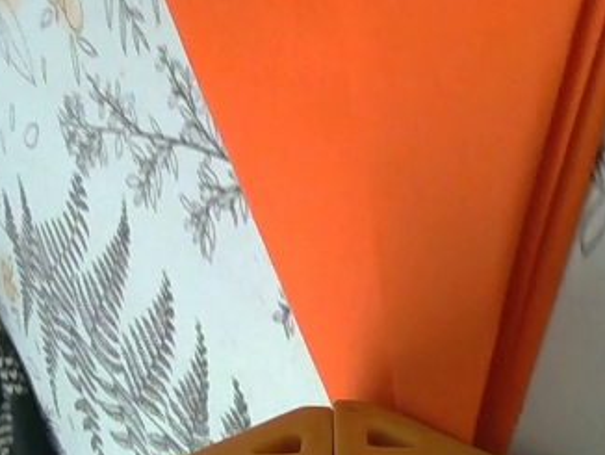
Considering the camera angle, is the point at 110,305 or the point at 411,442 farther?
the point at 110,305

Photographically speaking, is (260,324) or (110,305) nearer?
(260,324)

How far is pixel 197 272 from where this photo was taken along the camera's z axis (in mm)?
130

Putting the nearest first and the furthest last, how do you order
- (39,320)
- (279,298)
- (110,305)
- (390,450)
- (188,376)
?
(390,450) → (279,298) → (188,376) → (110,305) → (39,320)

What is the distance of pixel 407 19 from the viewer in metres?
0.07

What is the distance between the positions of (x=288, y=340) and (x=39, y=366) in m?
0.15

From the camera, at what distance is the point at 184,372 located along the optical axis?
0.478 feet

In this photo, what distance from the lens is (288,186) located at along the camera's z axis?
3.91 inches

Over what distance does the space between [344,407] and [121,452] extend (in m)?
0.12

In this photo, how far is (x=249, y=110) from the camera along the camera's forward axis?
10.1 centimetres

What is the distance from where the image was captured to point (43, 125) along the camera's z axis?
173 mm

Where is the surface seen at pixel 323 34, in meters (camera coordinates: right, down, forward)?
(0.003, -0.023, 0.084)

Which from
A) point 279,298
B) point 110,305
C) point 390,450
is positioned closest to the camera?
point 390,450

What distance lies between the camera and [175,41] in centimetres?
11.5

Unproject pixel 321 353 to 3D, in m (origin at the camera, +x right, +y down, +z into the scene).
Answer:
(0.003, 0.018, 0.104)

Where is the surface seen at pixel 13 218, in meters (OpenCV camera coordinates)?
(-0.083, -0.003, 0.215)

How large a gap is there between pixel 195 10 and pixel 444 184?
0.05 meters

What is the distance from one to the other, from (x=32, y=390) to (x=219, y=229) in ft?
0.53

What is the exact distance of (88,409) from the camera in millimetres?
206

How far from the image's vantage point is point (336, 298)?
97 millimetres

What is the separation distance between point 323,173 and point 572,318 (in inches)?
1.41

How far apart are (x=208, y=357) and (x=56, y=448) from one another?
136mm
